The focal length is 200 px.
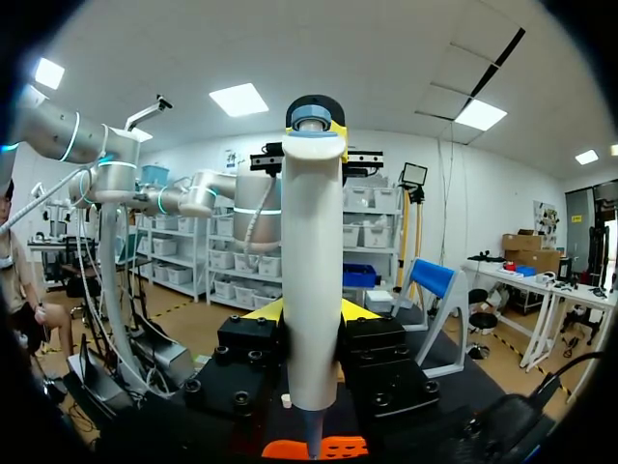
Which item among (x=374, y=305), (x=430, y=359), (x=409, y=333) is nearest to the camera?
(x=430, y=359)

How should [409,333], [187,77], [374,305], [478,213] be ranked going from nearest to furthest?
[409,333], [374,305], [187,77], [478,213]

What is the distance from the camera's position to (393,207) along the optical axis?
6.878ft

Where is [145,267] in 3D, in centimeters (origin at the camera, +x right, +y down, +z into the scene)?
(-308.5, 76.0, 274.4)

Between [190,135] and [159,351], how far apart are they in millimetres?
3456

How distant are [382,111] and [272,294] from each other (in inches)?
104.58

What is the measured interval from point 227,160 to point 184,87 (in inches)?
59.44

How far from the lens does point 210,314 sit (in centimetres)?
209.9

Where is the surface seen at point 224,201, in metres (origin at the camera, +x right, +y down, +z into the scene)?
(-1.130, -0.310, 2.415)

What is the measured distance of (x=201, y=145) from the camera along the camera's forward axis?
10.261ft

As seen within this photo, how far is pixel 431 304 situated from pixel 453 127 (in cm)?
255.1

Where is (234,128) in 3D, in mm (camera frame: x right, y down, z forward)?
(-1255, -1551, 2800)

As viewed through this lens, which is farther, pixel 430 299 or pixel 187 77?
pixel 430 299

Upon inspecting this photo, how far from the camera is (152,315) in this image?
5.376 ft

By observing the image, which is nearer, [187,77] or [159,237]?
[187,77]

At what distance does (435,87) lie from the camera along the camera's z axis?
147.2 centimetres

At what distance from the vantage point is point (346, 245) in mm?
2111

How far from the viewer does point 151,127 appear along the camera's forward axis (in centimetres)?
231.6

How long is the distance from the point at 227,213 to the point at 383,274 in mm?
2397

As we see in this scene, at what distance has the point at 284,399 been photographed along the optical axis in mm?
269

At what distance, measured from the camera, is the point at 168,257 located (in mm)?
2563

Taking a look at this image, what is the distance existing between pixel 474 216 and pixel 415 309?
2649mm
